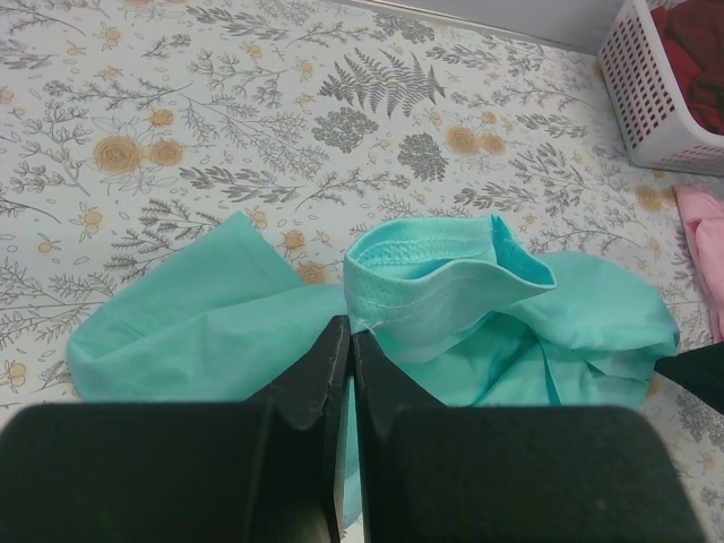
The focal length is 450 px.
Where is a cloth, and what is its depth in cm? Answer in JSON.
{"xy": [466, 272], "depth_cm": 15.9}
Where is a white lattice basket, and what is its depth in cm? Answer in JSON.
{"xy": [664, 138], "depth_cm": 50.3}
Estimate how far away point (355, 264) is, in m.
0.140
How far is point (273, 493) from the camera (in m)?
0.036
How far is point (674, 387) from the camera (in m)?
0.471
